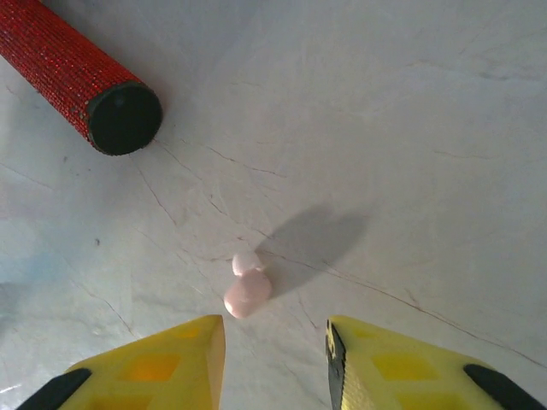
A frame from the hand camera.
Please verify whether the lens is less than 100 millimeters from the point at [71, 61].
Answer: nope
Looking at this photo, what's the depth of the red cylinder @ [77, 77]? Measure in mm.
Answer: 151 millimeters, roughly.
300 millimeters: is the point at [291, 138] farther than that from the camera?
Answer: nope
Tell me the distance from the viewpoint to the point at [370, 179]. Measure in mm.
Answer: Around 125 millimeters.
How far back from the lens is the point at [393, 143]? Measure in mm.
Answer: About 121 millimeters.
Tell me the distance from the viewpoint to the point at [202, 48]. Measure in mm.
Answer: Roughly 163 millimeters from the viewpoint.
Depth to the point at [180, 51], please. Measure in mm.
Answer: 169 millimeters from the camera.
